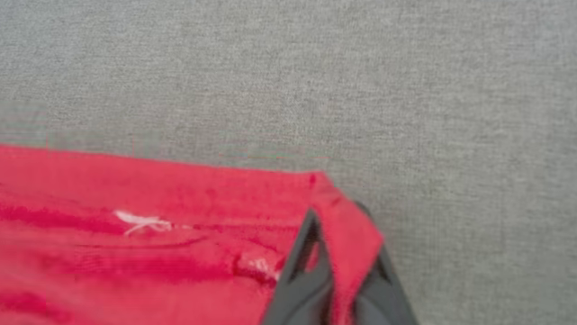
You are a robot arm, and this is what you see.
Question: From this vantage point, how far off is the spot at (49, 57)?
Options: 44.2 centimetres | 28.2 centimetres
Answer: 28.2 centimetres

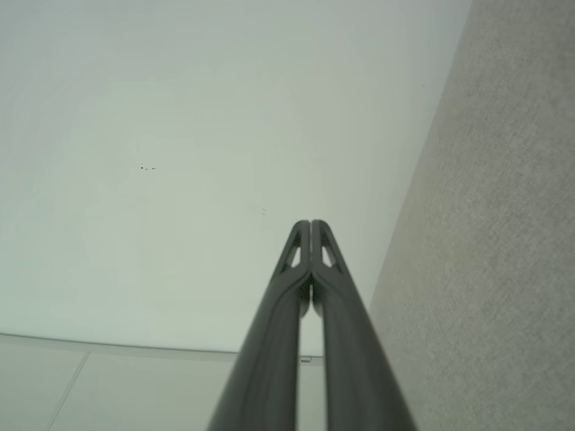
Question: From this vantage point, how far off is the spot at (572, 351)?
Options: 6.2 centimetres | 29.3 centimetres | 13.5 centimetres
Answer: 13.5 centimetres

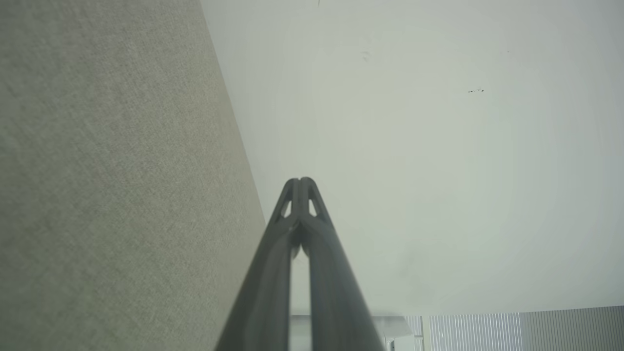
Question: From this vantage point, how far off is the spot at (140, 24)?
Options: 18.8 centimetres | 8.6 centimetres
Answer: 18.8 centimetres

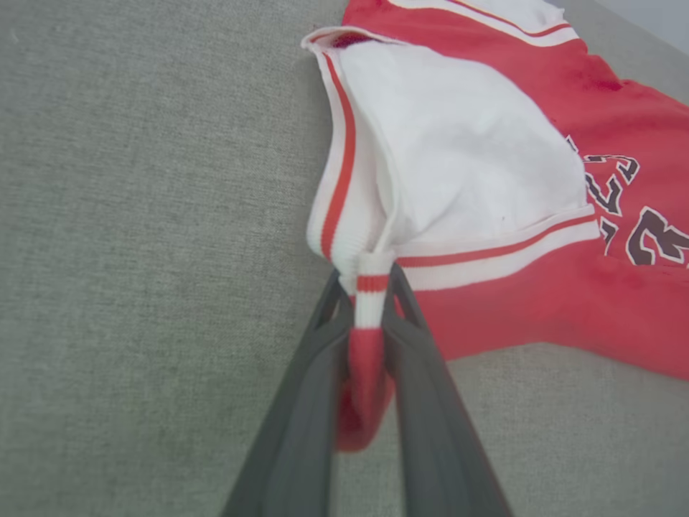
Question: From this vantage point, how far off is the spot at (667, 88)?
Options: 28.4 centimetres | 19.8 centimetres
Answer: 28.4 centimetres

